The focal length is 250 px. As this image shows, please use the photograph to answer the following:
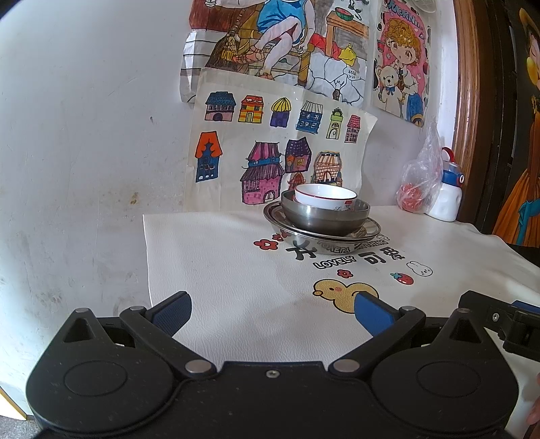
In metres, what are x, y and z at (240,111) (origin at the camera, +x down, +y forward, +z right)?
(-0.194, 0.368, -0.050)

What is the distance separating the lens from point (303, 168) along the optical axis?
464 millimetres

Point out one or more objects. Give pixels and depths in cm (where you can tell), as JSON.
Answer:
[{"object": "deeper metal dish", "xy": [323, 245], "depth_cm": 30.9}, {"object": "white bowl", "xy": [325, 197]}, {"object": "metal plate", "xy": [369, 227], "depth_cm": 35.5}, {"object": "metal bowl", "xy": [323, 220], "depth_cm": 30.5}]

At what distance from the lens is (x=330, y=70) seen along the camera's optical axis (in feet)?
1.330

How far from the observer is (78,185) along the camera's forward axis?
0.293 m

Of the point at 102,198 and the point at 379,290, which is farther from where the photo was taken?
the point at 102,198

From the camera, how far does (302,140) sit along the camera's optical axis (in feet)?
1.438

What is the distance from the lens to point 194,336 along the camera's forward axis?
172 millimetres

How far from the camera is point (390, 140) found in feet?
1.803

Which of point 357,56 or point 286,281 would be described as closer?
point 286,281

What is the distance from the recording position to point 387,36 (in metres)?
0.422

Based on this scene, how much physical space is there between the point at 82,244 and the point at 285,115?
1.323ft

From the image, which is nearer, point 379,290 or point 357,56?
point 379,290

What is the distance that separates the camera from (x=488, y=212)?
68.8cm

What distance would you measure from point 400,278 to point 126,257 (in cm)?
41.4

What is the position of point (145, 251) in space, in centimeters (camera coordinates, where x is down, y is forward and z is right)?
(2.9, 38.4, -21.2)

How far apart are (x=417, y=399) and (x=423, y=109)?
766mm

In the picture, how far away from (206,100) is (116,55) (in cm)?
16.5
